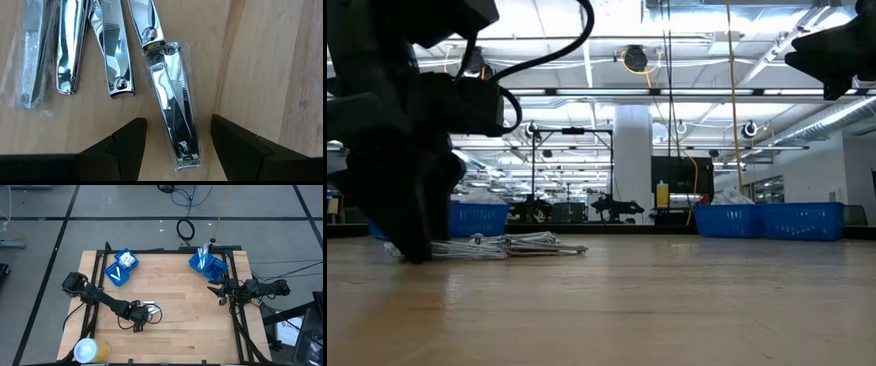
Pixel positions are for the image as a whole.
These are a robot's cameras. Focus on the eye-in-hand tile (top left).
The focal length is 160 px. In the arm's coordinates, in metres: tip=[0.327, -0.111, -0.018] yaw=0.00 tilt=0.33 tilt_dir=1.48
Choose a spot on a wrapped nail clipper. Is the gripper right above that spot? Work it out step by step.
Wrapped nail clipper: pixel (171, 105)
Where the gripper would land: (178, 120)
Error right in the image ≈ -0.005 m
Error up in the image ≈ 0.012 m
Image right, in the arm's axes = (cos(yaw), sin(yaw)) = (cos(0.00), sin(0.00)) = (1.000, 0.000)
Image up, in the arm's axes = (-sin(yaw), cos(yaw)) = (0.000, 1.000)
Move = error right × image right + error up × image up = -0.005 × (1.000, 0.000) + 0.012 × (0.000, 1.000) = (-0.005, 0.012) m
New position = tip + move = (0.327, -0.111) + (-0.005, 0.012) = (0.322, -0.099) m
Distance to move = √((-0.005)² + 0.012²) = 0.013 m
Lined up (within 0.02 m)? 0.013 < 0.02, so yes
